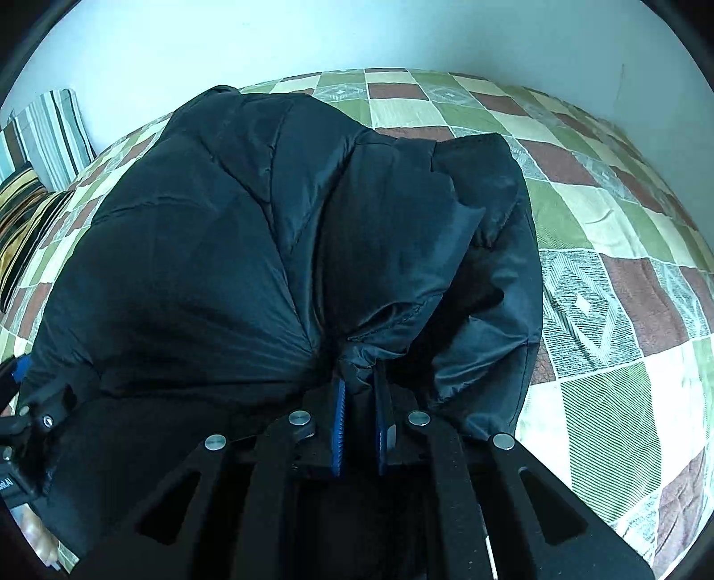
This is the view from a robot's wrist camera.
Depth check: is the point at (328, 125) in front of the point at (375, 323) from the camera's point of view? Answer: no
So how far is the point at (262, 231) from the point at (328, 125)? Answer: 7.7 cm
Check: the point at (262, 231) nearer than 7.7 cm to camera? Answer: no
